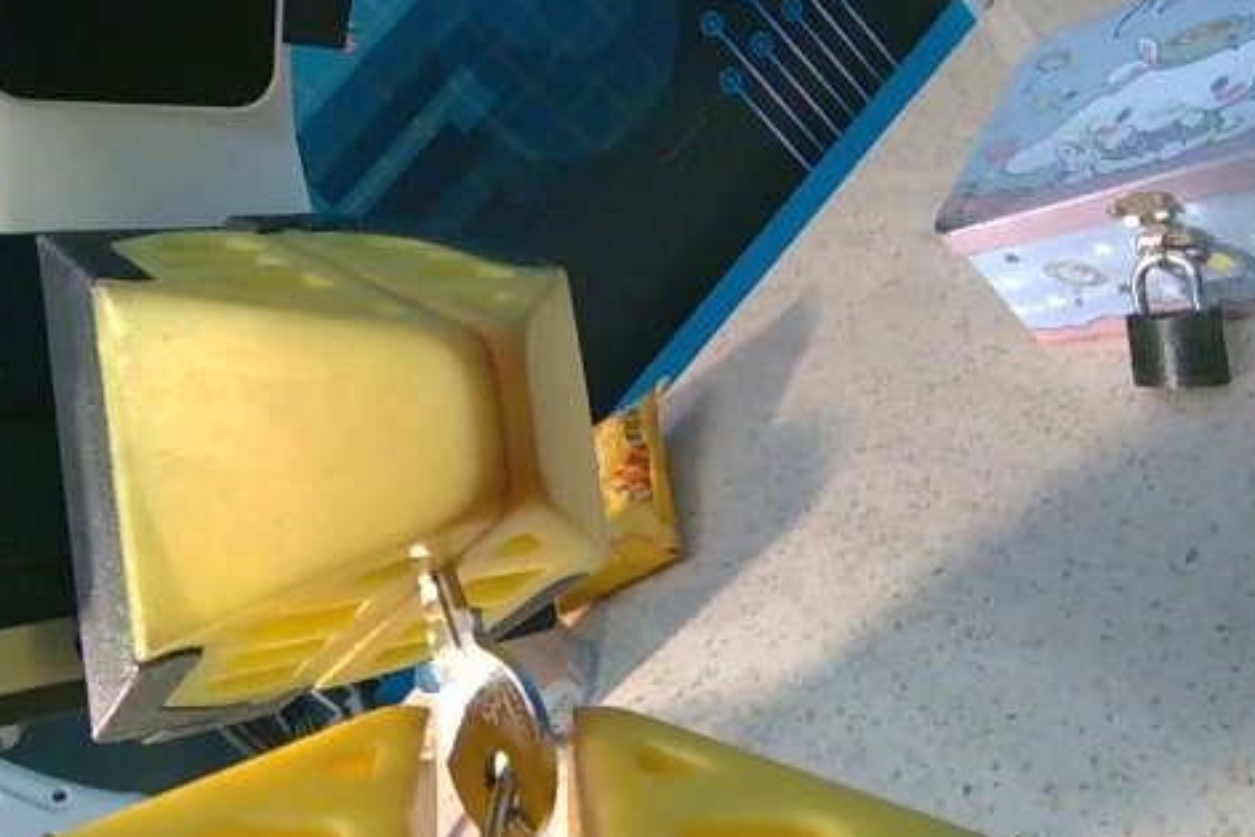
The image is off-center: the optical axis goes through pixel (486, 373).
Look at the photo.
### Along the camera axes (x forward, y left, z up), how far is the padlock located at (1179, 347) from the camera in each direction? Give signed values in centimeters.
(37.3, -25.0, 0.9)

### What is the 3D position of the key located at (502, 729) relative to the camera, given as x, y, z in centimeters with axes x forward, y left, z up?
(8.7, -0.1, -3.0)

